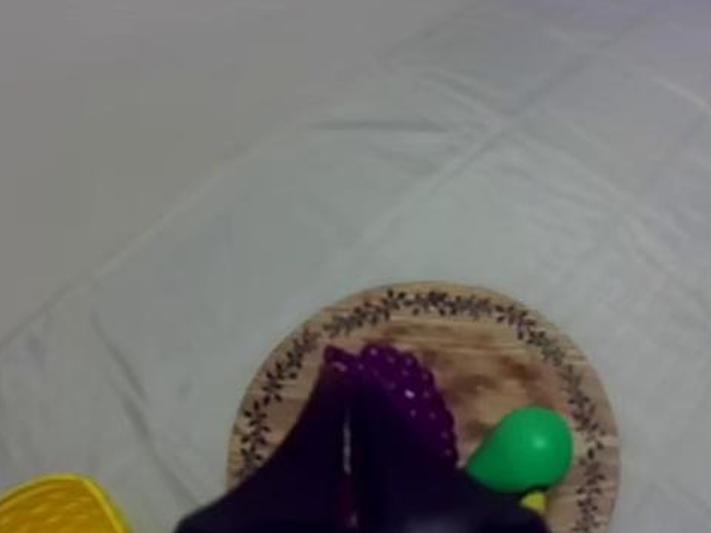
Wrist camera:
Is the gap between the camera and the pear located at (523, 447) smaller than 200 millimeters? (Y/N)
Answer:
N
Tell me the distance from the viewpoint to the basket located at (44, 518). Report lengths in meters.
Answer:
It's about 0.400 meters away.
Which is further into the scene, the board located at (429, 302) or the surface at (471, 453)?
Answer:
The board located at (429, 302) is the farther one.
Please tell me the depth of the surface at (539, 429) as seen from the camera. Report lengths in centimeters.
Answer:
Its depth is about 40.6 centimeters.
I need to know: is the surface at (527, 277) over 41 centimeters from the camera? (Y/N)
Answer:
Y
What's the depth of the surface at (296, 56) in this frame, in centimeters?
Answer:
About 66.1 centimeters from the camera.
